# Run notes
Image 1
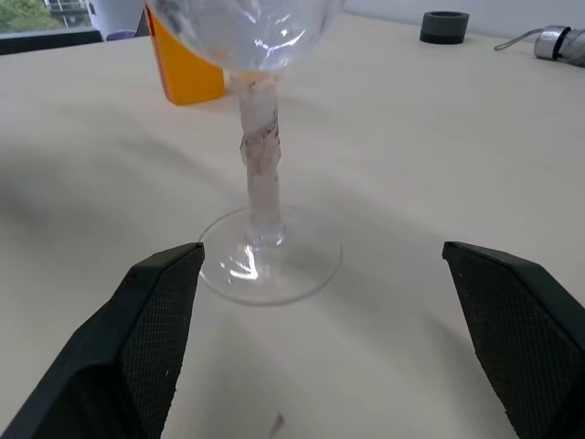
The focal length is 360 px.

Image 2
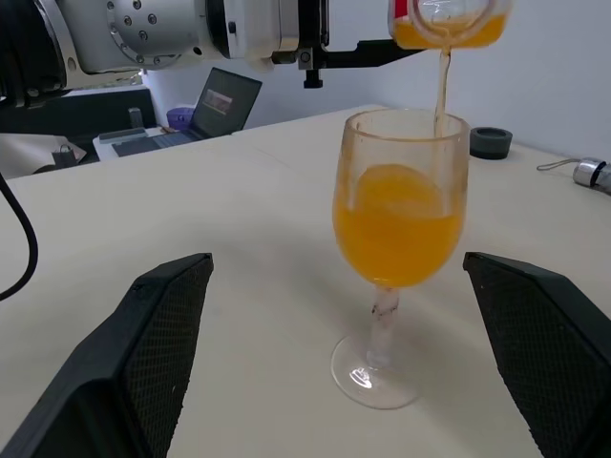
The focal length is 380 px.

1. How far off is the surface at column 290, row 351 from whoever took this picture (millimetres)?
281 millimeters.
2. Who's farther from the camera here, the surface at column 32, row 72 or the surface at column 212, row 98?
The surface at column 212, row 98.
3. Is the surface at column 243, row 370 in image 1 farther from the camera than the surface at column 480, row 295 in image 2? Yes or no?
Yes.
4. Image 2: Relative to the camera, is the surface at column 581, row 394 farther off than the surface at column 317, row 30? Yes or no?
No.
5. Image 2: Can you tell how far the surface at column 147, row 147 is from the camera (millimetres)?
1037 millimeters.
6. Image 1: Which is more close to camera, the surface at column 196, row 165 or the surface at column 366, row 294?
The surface at column 366, row 294.
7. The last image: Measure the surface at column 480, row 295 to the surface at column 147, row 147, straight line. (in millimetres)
1079 millimeters.
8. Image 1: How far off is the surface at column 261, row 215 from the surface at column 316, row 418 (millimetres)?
88 millimeters.
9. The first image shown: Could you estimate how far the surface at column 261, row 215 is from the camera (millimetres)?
167 millimeters.
